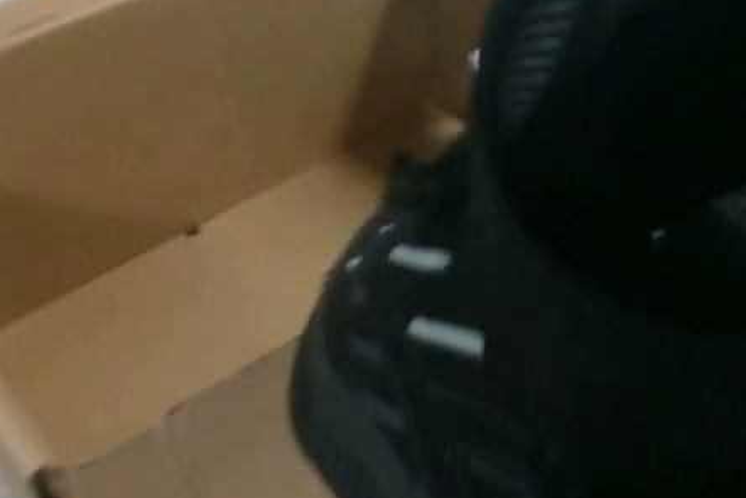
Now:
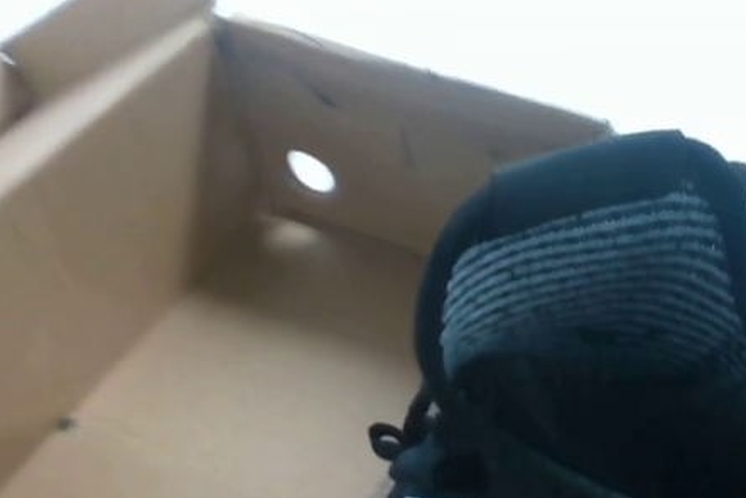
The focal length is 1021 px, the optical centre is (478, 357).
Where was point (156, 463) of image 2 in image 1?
[254, 282]
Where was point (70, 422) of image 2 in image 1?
[197, 231]
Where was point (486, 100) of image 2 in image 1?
hidden
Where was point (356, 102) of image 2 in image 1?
out of view
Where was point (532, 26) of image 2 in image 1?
out of view
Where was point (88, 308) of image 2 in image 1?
[239, 127]
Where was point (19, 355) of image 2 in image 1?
[163, 144]
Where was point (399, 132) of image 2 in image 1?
hidden
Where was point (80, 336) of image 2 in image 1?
[224, 151]
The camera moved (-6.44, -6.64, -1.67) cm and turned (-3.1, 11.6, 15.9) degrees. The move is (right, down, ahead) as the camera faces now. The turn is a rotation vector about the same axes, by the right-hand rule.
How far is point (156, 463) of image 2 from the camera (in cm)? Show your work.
Same point in image 1: (254, 282)
Lens distortion: small
With the camera's turn undone = (254, 282) rotated by (3.1, -11.6, -15.9) degrees = (4, 319)
Disparity in x = 4 - 156 = -152 px
Pixels from centre = 4 - 478 = -474 px
Depth = (focal length * move right - pixels from centre * move ahead) / disparity = (1021 * (-6.44) - (-474) * (-1.67)) / (-152) = (-6575.24 - 791.58) / (-152) = -7366.82 / (-152) = 48.5 cm
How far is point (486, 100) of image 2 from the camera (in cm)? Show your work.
Same point in image 1: hidden, so can't triangulate
Depth ~ 44.7 cm
